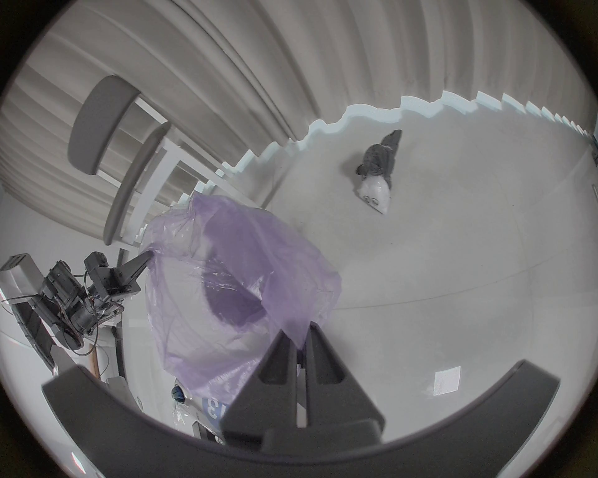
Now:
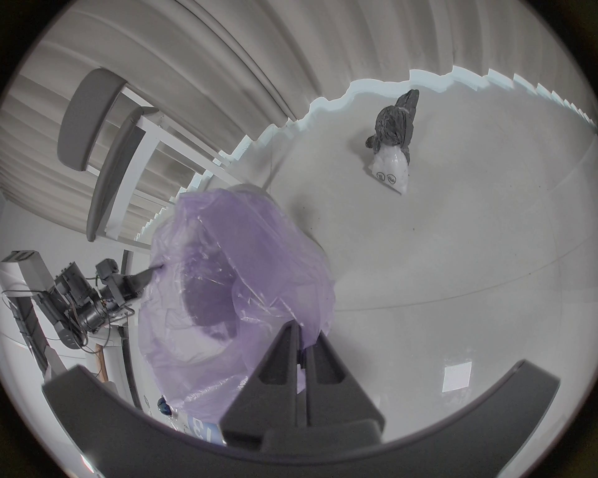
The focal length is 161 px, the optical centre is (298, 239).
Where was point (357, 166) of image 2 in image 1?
[348, 188]
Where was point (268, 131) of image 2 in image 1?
[270, 148]
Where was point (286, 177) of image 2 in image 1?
[286, 193]
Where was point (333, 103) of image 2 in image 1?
[330, 126]
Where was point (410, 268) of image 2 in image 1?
[387, 275]
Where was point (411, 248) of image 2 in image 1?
[389, 259]
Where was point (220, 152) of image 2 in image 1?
[224, 163]
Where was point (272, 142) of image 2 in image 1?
[274, 159]
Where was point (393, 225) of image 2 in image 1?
[375, 240]
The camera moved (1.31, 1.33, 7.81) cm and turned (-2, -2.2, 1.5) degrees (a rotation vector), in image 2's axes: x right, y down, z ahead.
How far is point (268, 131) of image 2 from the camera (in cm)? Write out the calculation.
Same point in image 1: (270, 148)
Lens distortion: too large to triangulate
Depth by eye ≈ 66.1 cm
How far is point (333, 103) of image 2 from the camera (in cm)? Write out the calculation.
Same point in image 1: (330, 126)
Lens distortion: too large to triangulate
Depth by eye ≈ 52.3 cm
